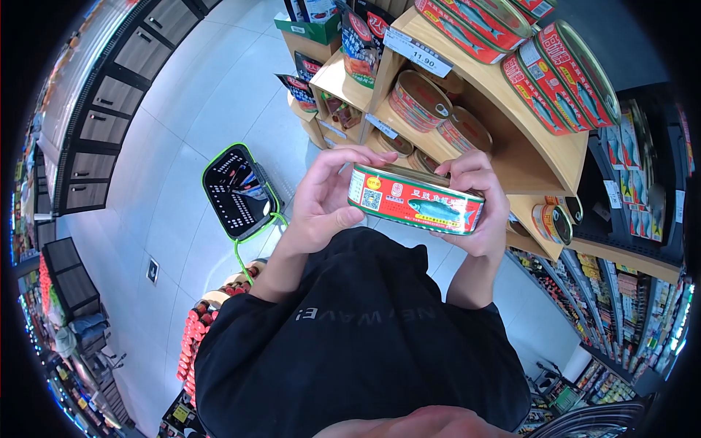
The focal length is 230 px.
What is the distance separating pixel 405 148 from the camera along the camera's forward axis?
0.810 metres

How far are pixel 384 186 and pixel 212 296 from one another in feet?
3.793

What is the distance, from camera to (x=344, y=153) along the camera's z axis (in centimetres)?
20.2

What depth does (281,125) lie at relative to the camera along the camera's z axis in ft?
4.707

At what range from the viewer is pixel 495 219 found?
199mm

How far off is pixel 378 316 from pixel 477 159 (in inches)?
9.28

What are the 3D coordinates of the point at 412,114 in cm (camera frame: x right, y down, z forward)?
(13.2, -26.9, 46.9)

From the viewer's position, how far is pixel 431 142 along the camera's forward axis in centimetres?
55.3

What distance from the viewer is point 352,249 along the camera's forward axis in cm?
52.4

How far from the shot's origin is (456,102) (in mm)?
476

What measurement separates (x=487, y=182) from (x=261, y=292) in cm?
36.8

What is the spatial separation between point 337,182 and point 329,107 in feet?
2.046

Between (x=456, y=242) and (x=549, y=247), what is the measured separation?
564 millimetres

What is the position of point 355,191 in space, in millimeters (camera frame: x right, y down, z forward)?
(-2, -35, 212)

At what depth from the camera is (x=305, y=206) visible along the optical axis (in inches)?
8.87

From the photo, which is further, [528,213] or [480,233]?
[528,213]

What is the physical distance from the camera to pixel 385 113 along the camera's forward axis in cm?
52.5

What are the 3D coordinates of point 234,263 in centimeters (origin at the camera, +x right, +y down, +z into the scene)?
(-99.0, 28.6, 161.4)

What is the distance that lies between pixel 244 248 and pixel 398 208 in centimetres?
176.6
